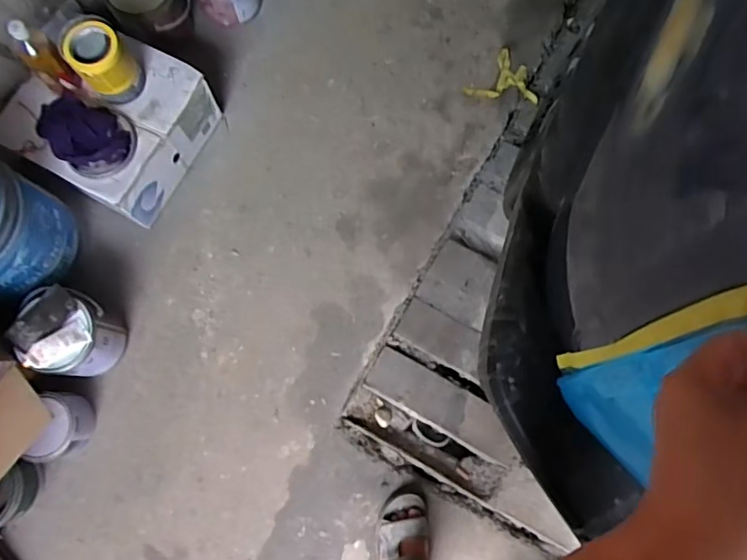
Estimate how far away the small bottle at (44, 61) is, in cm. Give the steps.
Edge pixels: (7, 22), (78, 93)
Actual size ~ 19.2 cm
Size in pixels = sqrt((78 - 7)**2 + (93 - 22)**2) = 100 px
Focal length ~ 540 px
Distance = focal length * actual size / size in pixels = 540 * 19.2 / 100 = 103.7 cm
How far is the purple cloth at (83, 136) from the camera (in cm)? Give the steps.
Edge pixels: (37, 119), (129, 153)
Actual size ~ 19.5 cm
Size in pixels = sqrt((129 - 37)**2 + (153 - 119)**2) = 98 px
Distance = focal length * actual size / size in pixels = 540 * 19.5 / 98 = 107.4 cm
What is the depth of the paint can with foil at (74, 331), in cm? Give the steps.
Edge pixels: (5, 333), (128, 333)
Actual size ~ 23.5 cm
Size in pixels = 128 - 5 = 123 px
Distance = focal length * actual size / size in pixels = 540 * 23.5 / 123 = 103.2 cm
